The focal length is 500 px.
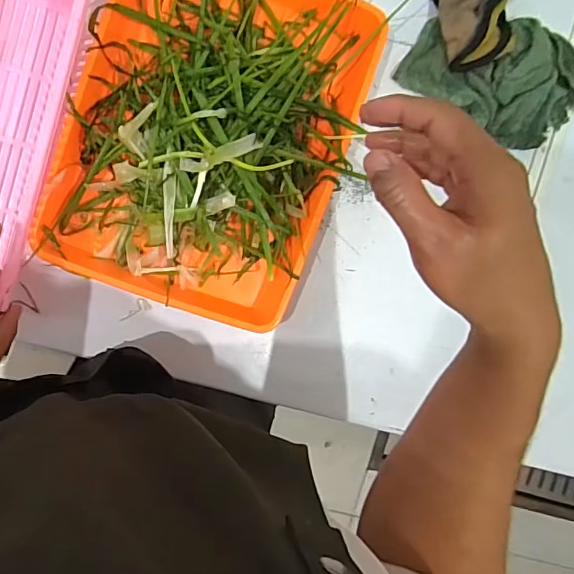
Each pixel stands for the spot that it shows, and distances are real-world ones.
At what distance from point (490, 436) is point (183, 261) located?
0.29 metres

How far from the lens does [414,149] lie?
0.34m

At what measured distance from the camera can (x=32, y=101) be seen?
427 mm

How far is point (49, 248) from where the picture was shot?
41.3cm

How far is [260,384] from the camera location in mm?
513

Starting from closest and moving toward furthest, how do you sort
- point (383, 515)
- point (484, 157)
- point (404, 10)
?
1. point (484, 157)
2. point (383, 515)
3. point (404, 10)

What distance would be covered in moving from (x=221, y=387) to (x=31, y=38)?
0.38 metres

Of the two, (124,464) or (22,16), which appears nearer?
(124,464)

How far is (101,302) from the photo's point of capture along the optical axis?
1.526 feet

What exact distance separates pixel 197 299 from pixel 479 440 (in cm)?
26.4

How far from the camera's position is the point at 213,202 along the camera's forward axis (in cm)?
43.0

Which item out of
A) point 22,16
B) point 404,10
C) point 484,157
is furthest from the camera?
point 404,10

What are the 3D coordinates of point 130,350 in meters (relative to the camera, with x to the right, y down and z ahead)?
(-0.138, 0.056, 0.419)

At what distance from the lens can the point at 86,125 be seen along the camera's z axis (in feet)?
1.34

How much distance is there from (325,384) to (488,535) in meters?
0.22

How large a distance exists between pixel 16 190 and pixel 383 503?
41.1 centimetres

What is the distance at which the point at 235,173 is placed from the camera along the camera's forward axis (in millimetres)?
442

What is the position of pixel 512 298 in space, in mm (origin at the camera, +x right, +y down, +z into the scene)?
(113, 6, 275)

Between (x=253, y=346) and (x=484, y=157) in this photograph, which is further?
(x=253, y=346)

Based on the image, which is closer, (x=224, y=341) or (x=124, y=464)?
(x=124, y=464)

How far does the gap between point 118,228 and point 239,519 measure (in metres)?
0.31

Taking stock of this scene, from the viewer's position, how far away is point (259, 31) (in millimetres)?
467

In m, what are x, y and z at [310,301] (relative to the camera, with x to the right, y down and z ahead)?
(0.020, 0.015, 0.519)
